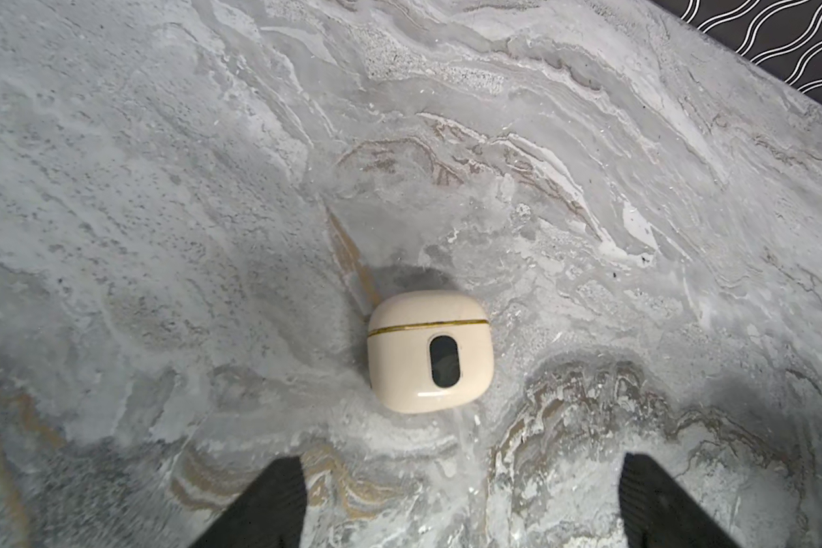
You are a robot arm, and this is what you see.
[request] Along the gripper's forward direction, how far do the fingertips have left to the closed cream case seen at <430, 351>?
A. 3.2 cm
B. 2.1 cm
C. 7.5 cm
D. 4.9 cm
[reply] C.
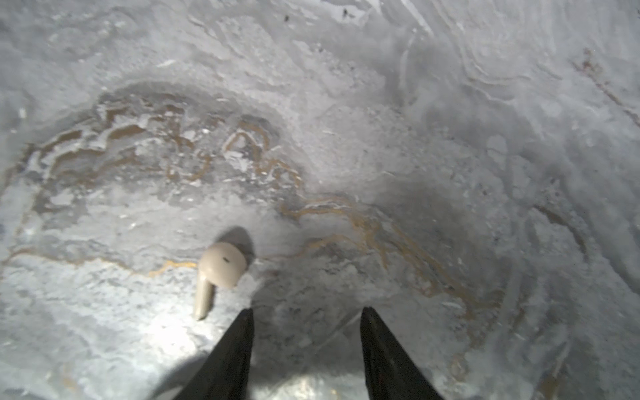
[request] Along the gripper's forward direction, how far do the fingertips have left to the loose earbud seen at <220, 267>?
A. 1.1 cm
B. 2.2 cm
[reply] A.
